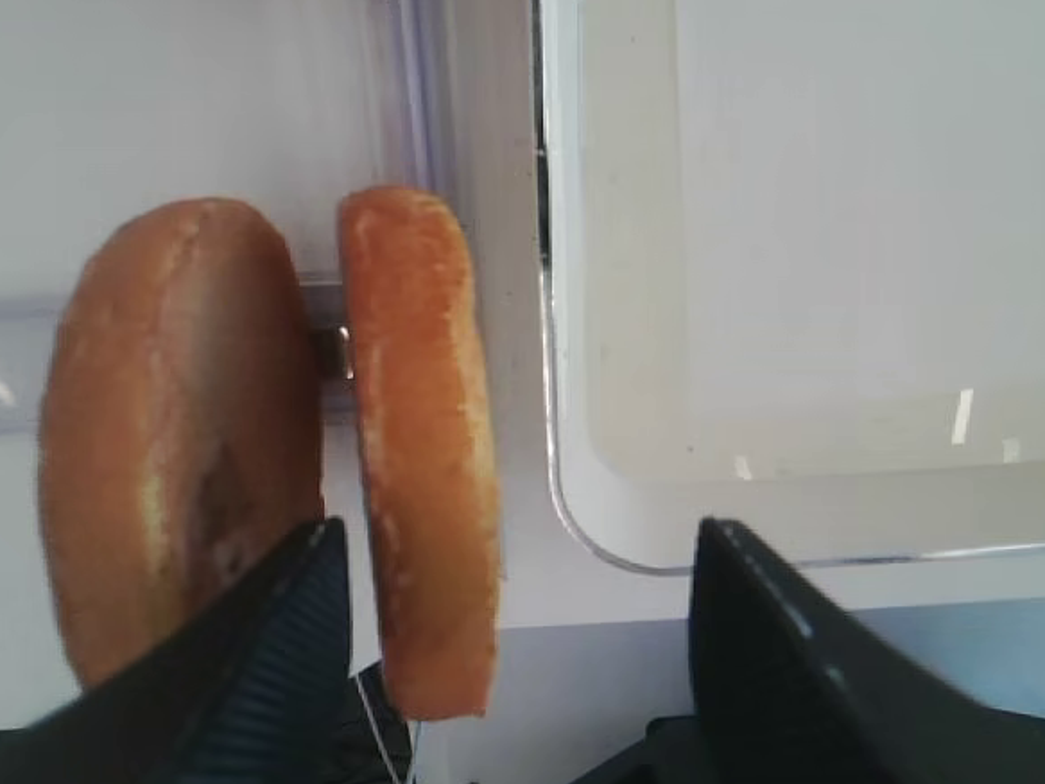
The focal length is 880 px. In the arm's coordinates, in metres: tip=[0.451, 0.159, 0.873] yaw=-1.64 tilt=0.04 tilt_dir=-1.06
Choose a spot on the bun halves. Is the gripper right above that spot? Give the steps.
Bun halves: pixel (418, 445)
Spot straight below the gripper: (523, 547)
Offset right in the image ≈ -0.014 m
Offset up in the image ≈ 0.016 m
Image right, in the arm's axes = (cos(yaw), sin(yaw)) = (cos(-1.64), sin(-1.64)) = (-0.069, -0.998)
Image up, in the arm's axes = (-sin(yaw), cos(yaw)) = (0.998, -0.069)
Move = offset right × image right + offset up × image up = -0.014 × (-0.069, -0.998) + 0.016 × (0.998, -0.069) = (0.017, 0.013) m
Target = tip + move = (0.451, 0.159) + (0.017, 0.013) = (0.468, 0.172) m
Length of the move = √(0.017² + 0.013²) = 0.021 m
Lined up (within 0.02 m)? 0.021 ≥ 0.02, so no
